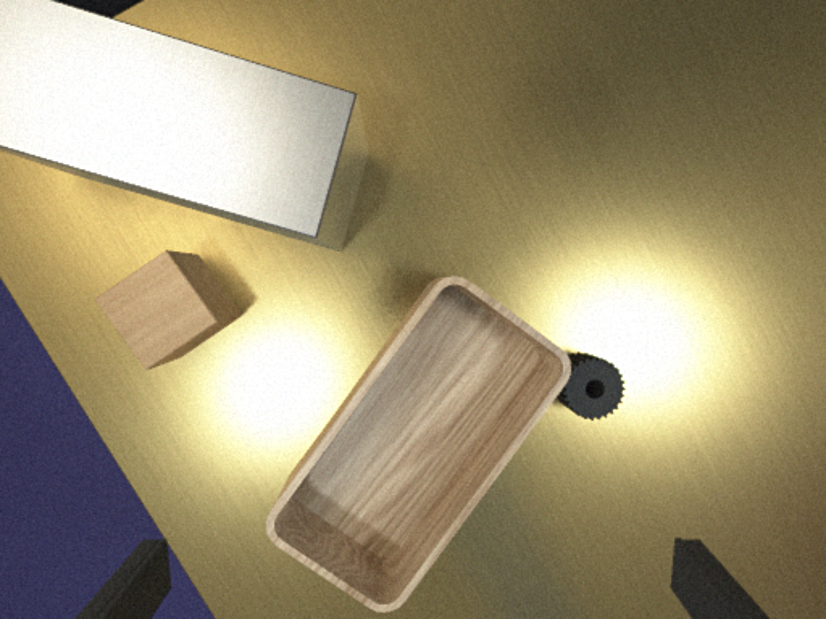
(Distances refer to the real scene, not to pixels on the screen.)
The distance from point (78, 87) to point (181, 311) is 10.0 cm.
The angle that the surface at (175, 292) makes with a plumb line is 90°.
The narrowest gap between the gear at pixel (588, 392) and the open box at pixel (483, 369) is 0.8 cm.
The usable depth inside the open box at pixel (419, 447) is 4.3 cm.
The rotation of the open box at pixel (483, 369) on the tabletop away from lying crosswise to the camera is 54°.
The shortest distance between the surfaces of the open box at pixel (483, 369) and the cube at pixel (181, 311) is 7.3 cm.
